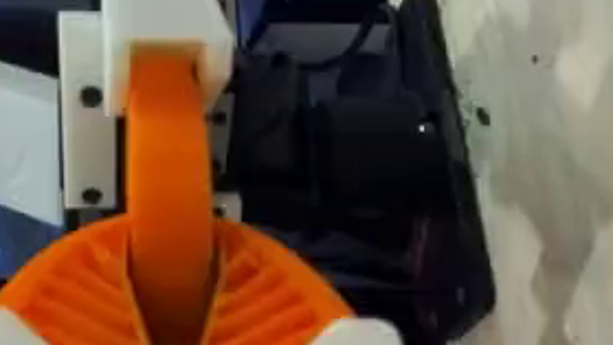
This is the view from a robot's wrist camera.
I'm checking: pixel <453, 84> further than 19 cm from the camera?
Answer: yes
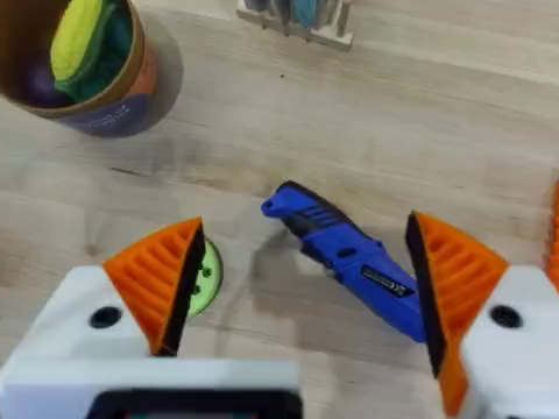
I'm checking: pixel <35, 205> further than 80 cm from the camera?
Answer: no
